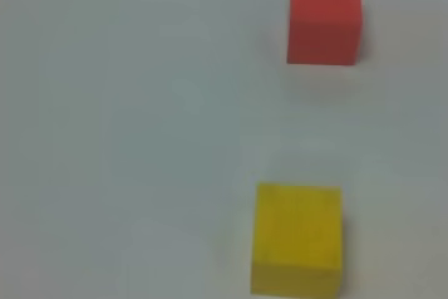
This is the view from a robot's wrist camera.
> Would it be wrong to say the yellow cube at pixel column 298, row 241 is in the right half of the picture?
A: no
B: yes
A
> If the yellow cube at pixel column 298, row 241 switched sides relative to the gripper, would it end up on the camera's left?
A: yes
B: no
A
> To slip past the red cube at pixel column 324, row 15 without contact, should the gripper travel along the left or right part of the frame?
A: left
B: right
A
